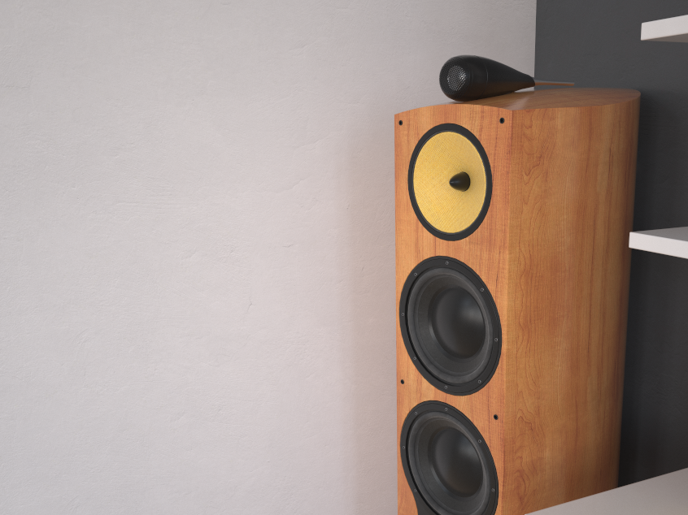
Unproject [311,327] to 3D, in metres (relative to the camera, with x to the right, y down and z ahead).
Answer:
(-0.06, 0.14, 1.43)

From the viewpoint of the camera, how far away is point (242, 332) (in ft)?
4.53

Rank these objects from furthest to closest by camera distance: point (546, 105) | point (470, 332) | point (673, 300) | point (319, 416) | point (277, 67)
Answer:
1. point (319, 416)
2. point (277, 67)
3. point (673, 300)
4. point (470, 332)
5. point (546, 105)

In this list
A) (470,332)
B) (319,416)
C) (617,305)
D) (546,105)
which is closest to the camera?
(546,105)

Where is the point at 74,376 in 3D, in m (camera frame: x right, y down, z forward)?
(-0.47, 0.21, 1.27)

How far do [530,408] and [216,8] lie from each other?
0.85 m

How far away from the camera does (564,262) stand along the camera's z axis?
1.04 meters

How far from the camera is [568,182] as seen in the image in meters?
1.02

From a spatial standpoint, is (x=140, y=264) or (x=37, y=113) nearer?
(x=37, y=113)

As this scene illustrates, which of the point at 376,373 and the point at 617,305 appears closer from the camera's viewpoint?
the point at 617,305

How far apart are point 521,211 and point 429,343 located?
290 millimetres

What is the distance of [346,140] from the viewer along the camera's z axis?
4.60 ft

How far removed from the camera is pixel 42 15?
117 cm

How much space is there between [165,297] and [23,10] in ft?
1.69

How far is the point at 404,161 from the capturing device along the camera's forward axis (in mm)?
1140

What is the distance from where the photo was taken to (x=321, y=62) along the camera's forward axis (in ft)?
4.46

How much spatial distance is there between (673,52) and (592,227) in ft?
1.23

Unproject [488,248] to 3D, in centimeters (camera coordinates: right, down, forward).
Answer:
(21, -1, 102)

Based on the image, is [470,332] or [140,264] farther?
[140,264]

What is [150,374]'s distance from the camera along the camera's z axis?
1324 mm

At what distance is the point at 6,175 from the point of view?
1187 mm

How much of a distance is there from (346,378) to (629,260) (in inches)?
23.8

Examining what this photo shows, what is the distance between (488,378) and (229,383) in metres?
0.55
